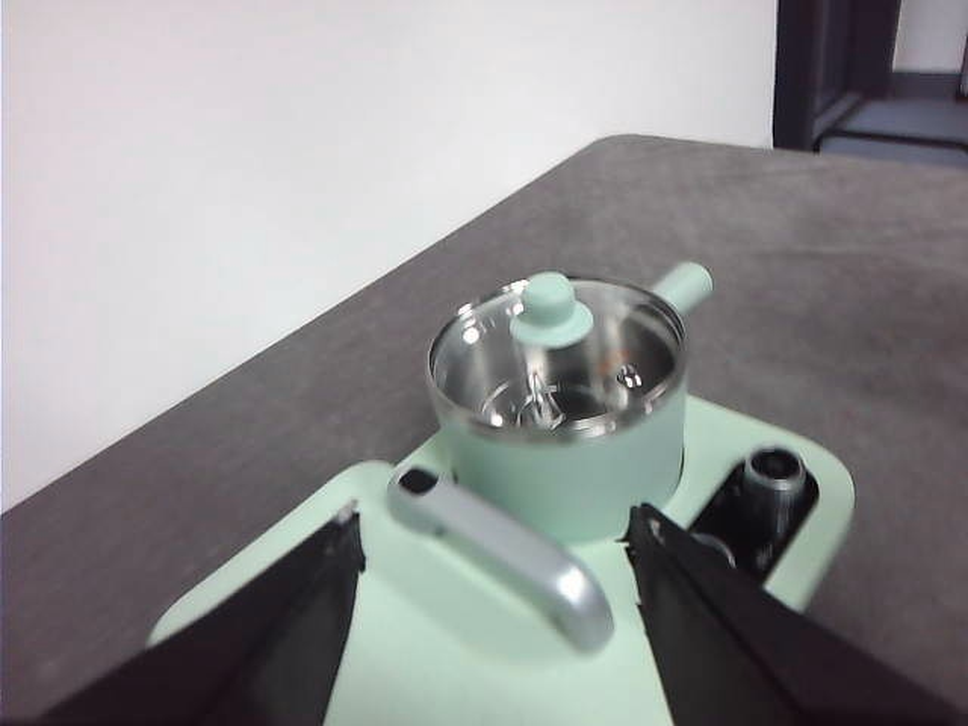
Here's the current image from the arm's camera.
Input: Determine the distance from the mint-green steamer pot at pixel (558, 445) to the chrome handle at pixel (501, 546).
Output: 6.1 centimetres
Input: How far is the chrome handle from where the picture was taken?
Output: 32.9 centimetres
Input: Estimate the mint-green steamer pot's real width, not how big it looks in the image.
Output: 14.2 centimetres
